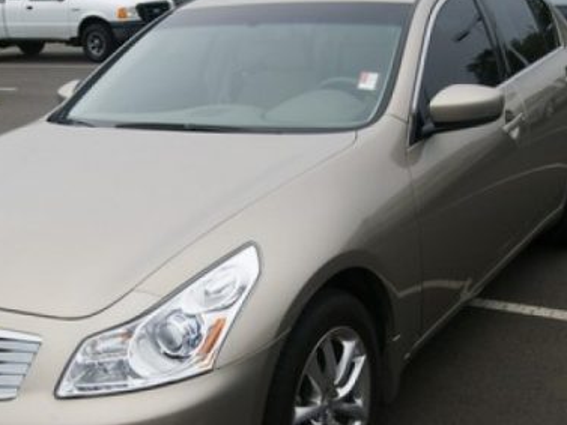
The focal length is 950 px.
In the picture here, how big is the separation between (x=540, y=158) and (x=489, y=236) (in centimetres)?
80

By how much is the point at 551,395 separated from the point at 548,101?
5.45 ft

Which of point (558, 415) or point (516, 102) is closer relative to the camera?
point (558, 415)

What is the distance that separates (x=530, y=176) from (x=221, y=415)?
2.61 meters

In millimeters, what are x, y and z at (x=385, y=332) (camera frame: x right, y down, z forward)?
(366, 432, 3401)

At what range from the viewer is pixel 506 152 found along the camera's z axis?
4335mm

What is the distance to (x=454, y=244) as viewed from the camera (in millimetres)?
3845

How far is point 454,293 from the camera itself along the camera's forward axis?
393cm

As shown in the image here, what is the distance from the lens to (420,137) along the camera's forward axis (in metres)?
3.67

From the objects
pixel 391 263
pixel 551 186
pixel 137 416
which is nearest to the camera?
pixel 137 416

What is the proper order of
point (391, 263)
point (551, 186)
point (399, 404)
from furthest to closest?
1. point (551, 186)
2. point (399, 404)
3. point (391, 263)

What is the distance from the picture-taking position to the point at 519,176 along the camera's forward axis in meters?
4.52

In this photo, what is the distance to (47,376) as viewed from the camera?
2.54m

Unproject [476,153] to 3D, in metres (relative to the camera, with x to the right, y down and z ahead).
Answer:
(0.81, -0.25, 4.04)

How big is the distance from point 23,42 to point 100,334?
62.6ft

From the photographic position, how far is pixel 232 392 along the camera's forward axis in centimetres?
260

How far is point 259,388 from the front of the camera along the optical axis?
106 inches

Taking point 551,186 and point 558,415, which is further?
point 551,186

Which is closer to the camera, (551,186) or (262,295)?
(262,295)

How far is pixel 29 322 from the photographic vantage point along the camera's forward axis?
2.62m

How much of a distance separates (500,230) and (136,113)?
5.63ft

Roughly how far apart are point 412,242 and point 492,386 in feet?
3.19

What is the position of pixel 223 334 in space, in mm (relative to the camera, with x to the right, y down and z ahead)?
(-167, 339, 2632)
